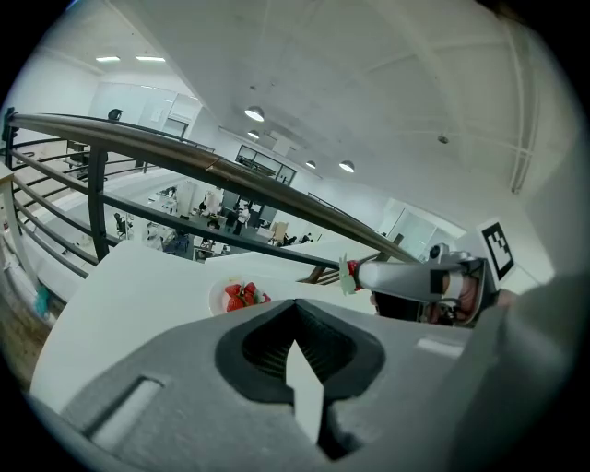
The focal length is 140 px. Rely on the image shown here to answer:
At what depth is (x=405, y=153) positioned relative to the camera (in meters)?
3.16

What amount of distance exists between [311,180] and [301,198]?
22.890ft

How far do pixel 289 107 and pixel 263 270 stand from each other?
5.00 m

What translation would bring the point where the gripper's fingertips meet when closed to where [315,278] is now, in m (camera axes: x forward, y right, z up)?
(2.727, 0.430, -0.897)

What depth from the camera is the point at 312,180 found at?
6.84 metres

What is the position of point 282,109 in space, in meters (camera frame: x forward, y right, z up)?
(3.841, -0.421, 4.275)

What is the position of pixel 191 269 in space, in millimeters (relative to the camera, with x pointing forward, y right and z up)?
(286, -249, -87)

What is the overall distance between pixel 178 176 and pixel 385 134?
6010 mm

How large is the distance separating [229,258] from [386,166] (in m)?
5.34

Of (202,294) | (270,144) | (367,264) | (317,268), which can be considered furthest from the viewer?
(270,144)

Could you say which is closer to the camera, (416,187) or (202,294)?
(202,294)

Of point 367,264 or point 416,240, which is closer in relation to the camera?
point 367,264

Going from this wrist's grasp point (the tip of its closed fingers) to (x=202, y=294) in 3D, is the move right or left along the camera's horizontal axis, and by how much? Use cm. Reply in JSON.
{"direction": "left", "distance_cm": 20.3}

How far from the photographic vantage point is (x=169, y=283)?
0.728ft

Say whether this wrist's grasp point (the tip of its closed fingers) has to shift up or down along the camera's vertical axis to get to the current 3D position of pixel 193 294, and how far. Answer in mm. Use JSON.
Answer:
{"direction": "down", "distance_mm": 72}

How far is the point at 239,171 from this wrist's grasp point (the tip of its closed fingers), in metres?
0.36

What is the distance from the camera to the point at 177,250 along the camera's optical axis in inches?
145.35

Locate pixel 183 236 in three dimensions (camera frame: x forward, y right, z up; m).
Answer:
(4.129, -3.867, -0.096)

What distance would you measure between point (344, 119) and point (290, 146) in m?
2.97

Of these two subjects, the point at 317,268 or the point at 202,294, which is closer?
the point at 202,294

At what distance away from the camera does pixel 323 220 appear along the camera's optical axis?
49.3 centimetres

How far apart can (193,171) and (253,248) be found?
31.1 centimetres

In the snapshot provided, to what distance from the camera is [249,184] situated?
14.29 inches

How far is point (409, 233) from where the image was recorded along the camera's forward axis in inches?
177.68

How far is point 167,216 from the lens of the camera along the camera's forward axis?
0.36 meters

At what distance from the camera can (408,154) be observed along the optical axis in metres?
3.09

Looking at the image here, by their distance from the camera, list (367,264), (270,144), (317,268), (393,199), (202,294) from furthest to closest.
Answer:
(270,144) → (393,199) → (317,268) → (202,294) → (367,264)
